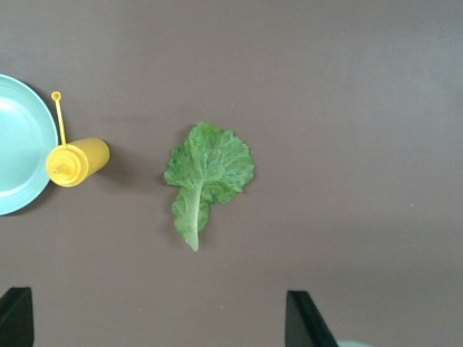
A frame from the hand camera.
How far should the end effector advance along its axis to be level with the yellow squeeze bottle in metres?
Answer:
0.305 m.
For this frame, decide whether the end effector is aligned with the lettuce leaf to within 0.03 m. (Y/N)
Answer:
N
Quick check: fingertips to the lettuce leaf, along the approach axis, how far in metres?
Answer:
Estimated 0.437 m.
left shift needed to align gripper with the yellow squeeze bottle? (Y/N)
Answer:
Y
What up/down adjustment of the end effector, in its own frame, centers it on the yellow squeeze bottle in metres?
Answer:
Looks like 0.003 m up.
